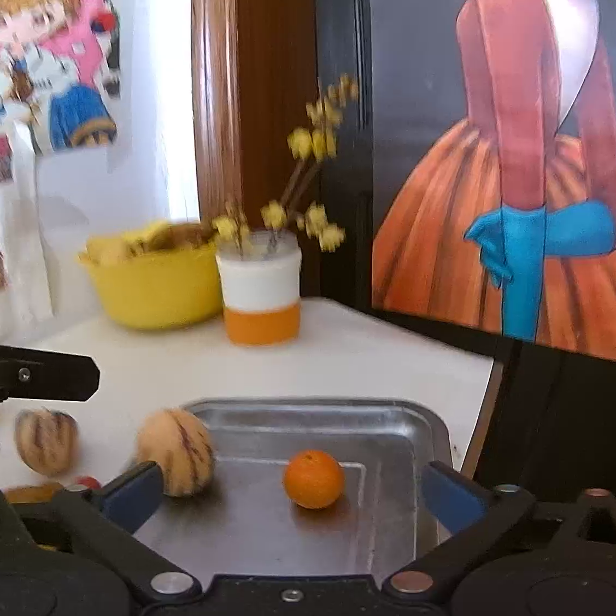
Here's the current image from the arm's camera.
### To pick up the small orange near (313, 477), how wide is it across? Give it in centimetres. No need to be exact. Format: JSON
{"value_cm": 3}

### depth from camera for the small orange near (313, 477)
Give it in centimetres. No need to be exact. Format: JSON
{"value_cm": 21}

